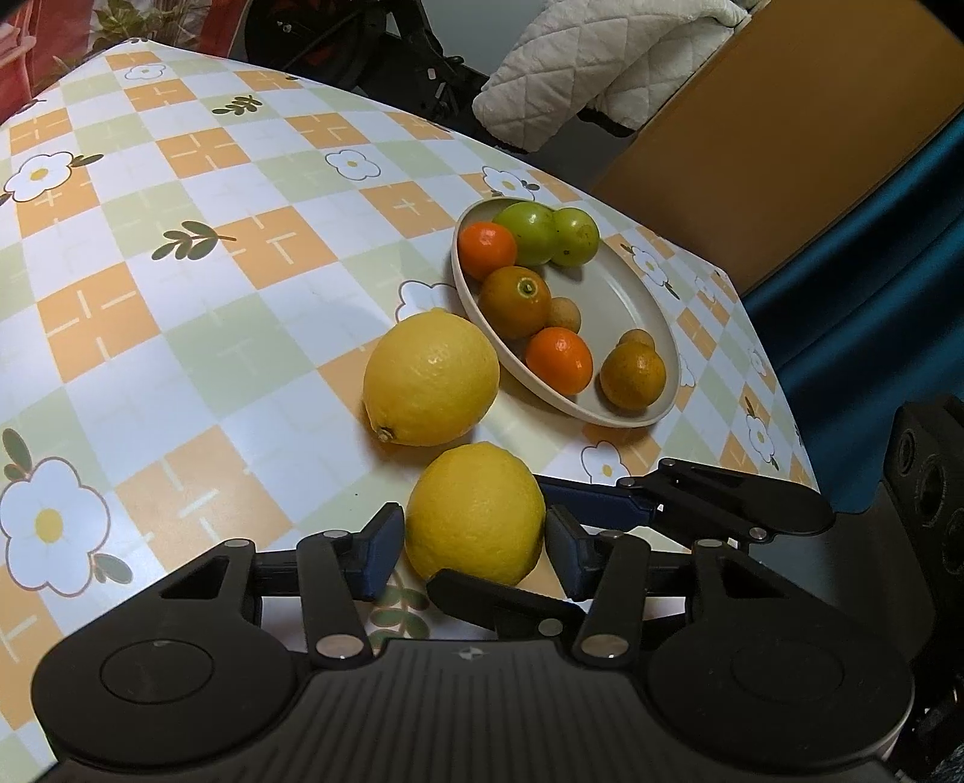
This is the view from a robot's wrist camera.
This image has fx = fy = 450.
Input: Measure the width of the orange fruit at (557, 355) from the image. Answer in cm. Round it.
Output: 4 cm.
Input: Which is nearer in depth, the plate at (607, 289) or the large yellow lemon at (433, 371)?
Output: The large yellow lemon.
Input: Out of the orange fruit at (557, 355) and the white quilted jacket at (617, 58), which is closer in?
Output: The orange fruit.
